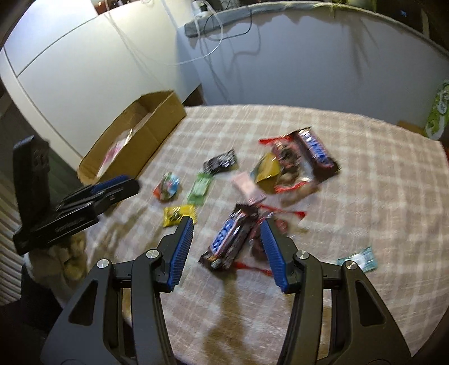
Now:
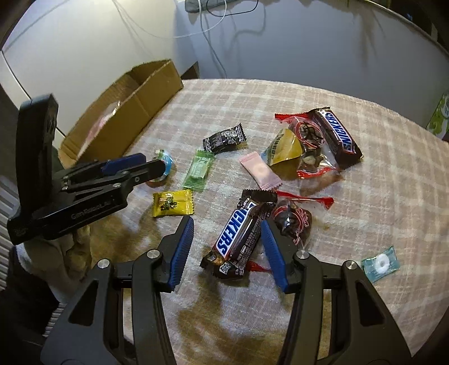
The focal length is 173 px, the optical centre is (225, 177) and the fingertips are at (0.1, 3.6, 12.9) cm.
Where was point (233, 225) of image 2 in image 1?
[224, 231]
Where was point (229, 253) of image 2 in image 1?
[219, 251]
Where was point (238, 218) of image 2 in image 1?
[228, 226]
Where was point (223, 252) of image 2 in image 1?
[215, 251]
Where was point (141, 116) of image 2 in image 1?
[151, 143]
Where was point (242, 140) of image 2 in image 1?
[234, 163]
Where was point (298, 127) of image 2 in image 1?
[277, 150]
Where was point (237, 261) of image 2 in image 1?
[225, 258]
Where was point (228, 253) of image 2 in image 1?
[218, 252]
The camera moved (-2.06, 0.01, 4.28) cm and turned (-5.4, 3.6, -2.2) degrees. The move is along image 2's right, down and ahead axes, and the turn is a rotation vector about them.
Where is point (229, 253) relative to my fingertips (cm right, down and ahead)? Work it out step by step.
Match in image 1: (219, 251)
Lens distortion: small
With the camera's turn undone = (219, 251) rotated by (5.4, -3.6, 2.2) degrees = (206, 232)
Disparity in x = 206 - 229 = -23 px
Pixels from centre = 206 - 225 = -19 px
Depth = (focal length * move right - pixels from centre * move ahead) / disparity = (173 * (-2.06) - (-19) * 4.28) / (-23) = (-356.38 - (-81.32)) / (-23) = -275.06 / (-23) = 12.0 cm
Right of the camera ≈ 0.3 cm
Down from the camera ≈ 5.6 cm
From the fingertips = (right, down, depth) - fingertips = (0.3, 5.6, 12.0) - (0.1, 3.6, 12.9) = (0.2, 2.0, -0.9) cm
If I closed now, would that point be between the fingertips? maybe
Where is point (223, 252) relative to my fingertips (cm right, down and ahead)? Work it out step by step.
Match in image 1: (215, 251)
Lens distortion: small
With the camera's turn undone = (215, 251) rotated by (5.4, -3.6, 2.2) degrees = (202, 232)
Disparity in x = 202 - 223 = -21 px
Pixels from centre = 202 - 225 = -23 px
Depth = (focal length * move right - pixels from centre * move ahead) / disparity = (173 * (-2.06) - (-23) * 4.28) / (-21) = (-356.38 - (-98.44)) / (-21) = -257.94 / (-21) = 12.3 cm
Right of the camera ≈ -0.1 cm
Down from the camera ≈ 5.7 cm
From the fingertips = (right, down, depth) - fingertips = (-0.1, 5.7, 12.3) - (0.1, 3.6, 12.9) = (-0.2, 2.1, -0.6) cm
If I closed now, would that point be between the fingertips? no
